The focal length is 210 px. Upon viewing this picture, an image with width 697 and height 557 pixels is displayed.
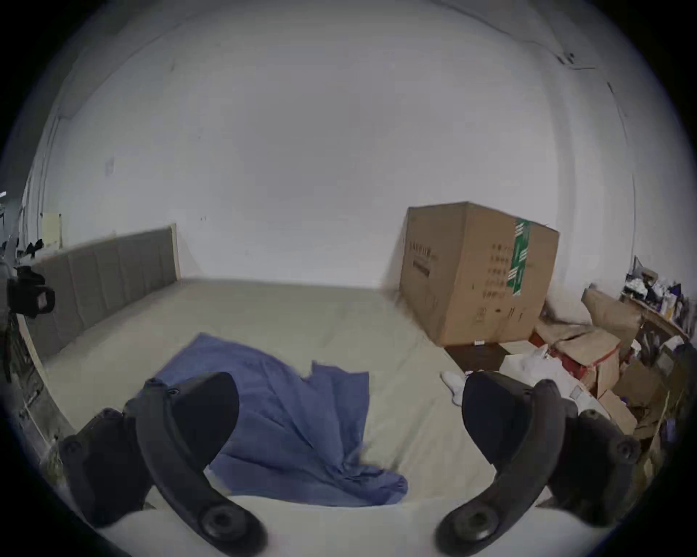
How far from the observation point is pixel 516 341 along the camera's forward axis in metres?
0.681

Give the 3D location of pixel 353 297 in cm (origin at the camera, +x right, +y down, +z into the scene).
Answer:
(2.6, 9.8, 106.4)

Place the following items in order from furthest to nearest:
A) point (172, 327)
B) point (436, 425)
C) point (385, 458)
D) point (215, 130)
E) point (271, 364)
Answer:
1. point (215, 130)
2. point (172, 327)
3. point (271, 364)
4. point (436, 425)
5. point (385, 458)

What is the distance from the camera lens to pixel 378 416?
0.386m

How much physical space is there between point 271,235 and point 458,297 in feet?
3.312

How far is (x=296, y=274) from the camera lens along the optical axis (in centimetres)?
120.4

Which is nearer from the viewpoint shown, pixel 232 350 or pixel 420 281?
pixel 232 350

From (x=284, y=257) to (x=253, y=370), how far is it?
793mm

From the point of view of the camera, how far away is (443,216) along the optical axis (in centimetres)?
69.4

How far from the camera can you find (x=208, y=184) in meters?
1.008

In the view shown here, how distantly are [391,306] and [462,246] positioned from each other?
1.629ft

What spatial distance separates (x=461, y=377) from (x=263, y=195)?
49.44 inches

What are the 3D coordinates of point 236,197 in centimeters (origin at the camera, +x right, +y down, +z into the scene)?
(-66.3, -48.3, 105.1)

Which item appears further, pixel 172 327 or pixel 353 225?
pixel 353 225

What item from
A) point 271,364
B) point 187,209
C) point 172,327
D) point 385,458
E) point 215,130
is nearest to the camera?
point 385,458

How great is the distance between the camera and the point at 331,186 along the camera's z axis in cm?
106.7

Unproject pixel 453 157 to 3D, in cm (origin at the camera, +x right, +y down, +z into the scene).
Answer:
(64.4, -75.0, 102.0)

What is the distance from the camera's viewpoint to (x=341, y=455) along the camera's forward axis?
0.286 meters

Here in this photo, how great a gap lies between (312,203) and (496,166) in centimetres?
125.8

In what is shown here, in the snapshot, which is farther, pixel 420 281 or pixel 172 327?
pixel 420 281

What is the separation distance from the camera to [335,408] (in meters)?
0.396

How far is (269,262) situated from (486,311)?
3.724 ft

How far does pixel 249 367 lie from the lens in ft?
1.616
